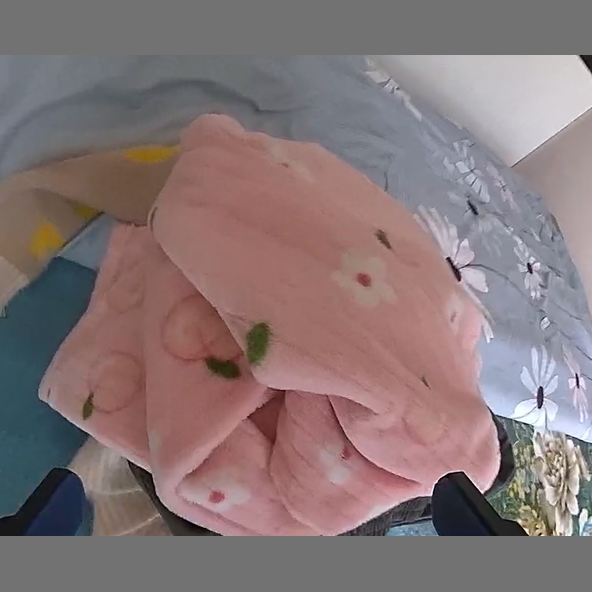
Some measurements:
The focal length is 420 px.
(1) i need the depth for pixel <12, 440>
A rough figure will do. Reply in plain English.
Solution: Pixel <12, 440> has a depth from the camera of 0.23 m.
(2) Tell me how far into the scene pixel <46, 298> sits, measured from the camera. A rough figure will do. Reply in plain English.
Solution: Pixel <46, 298> has a depth from the camera of 0.30 m.
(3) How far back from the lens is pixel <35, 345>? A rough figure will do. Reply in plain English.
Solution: Seen from the camera, pixel <35, 345> lies at a depth of 0.27 m.
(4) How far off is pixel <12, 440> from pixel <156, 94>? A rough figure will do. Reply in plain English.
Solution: Pixel <156, 94> and pixel <12, 440> sit about 0.40 m from each other.
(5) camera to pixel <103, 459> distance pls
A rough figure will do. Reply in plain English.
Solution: From the viewpoint of this photo, pixel <103, 459> is 0.25 m away.
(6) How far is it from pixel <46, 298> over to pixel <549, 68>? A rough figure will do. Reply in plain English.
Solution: The actual distance between pixel <46, 298> and pixel <549, 68> is close to 1.61 m.
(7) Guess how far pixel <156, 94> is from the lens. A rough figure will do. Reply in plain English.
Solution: Pixel <156, 94> has a depth from the camera of 0.44 m.
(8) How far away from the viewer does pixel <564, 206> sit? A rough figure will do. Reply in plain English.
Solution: From the look of it, pixel <564, 206> is 1.38 m from the camera.
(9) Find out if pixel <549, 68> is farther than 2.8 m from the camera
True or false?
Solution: false
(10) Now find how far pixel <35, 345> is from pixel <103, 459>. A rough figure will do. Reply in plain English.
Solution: distance from pixel <103, 459> to pixel <35, 345> is roughly 0.11 m
